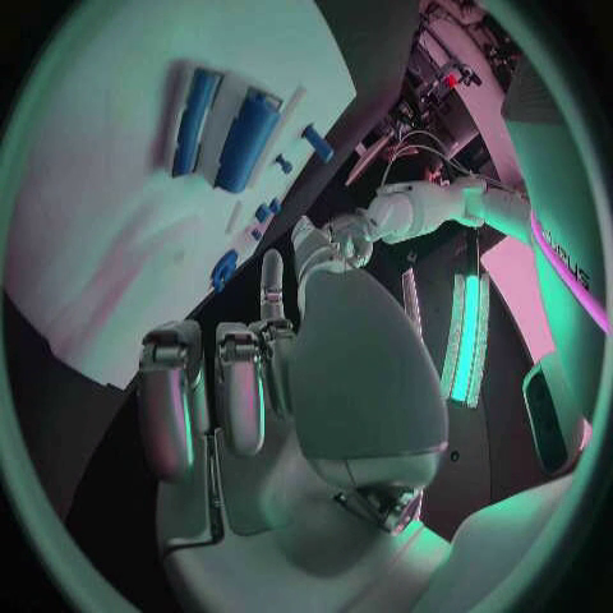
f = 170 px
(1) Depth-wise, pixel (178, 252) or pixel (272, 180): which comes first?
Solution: pixel (178, 252)
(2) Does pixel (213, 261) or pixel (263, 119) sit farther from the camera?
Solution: pixel (213, 261)
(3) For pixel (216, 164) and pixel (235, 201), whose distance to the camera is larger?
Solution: pixel (235, 201)
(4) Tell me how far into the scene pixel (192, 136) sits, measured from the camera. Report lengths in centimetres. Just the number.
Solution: 6.6
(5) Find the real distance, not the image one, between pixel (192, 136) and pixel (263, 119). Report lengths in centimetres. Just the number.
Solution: 4.3
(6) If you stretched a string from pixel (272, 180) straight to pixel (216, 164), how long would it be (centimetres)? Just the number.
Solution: 14.2
